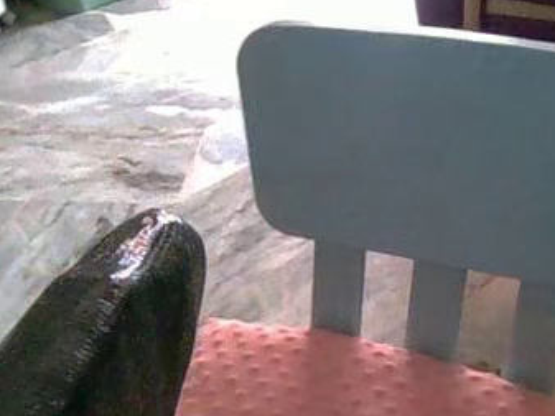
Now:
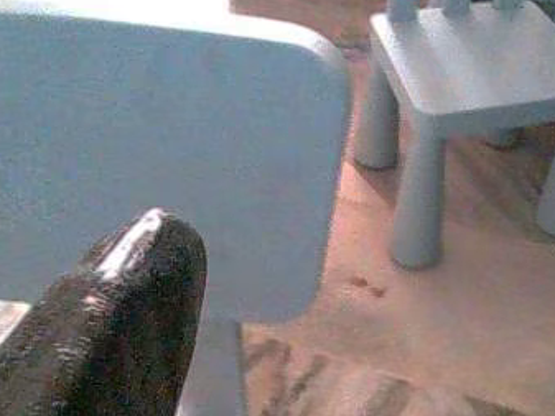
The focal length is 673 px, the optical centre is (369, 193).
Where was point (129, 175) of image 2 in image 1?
[538, 166]
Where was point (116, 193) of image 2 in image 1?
[523, 178]
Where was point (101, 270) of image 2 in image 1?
on the gripper
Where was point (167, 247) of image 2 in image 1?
on the gripper
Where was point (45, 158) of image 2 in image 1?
[478, 148]
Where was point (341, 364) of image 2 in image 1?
hidden
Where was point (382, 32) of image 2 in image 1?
out of view
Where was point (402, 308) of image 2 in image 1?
out of view
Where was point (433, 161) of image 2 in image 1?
out of view
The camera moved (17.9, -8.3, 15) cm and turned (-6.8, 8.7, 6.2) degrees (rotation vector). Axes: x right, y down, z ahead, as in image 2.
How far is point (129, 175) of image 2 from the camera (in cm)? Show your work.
Same point in image 1: (538, 166)
Lens distortion: small
Without the rotation = (538, 166) rotated by (6.8, -8.7, -6.2) degrees = (426, 74)
Parallax in x = 426 - 129 = 297 px
Pixels from centre = 426 - 369 = 57 px
Depth = (focal length * move right - pixels from centre * move ahead) / parallax = (673 * 17.9 - 57 * 15) / 297 = (12046.7 - 855) / 297 = 11191.7 / 297 = 37.7 cm
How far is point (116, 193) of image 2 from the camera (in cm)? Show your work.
Same point in image 1: (523, 178)
Lens distortion: small
Without the rotation = (523, 178) rotated by (6.8, -8.7, -6.2) degrees = (413, 88)
Parallax in x = 413 - 116 = 297 px
Pixels from centre = 413 - 369 = 44 px
Depth = (focal length * move right - pixels from centre * move ahead) / parallax = (673 * 17.9 - 44 * 15) / 297 = (12046.7 - 660) / 297 = 11386.7 / 297 = 38.3 cm
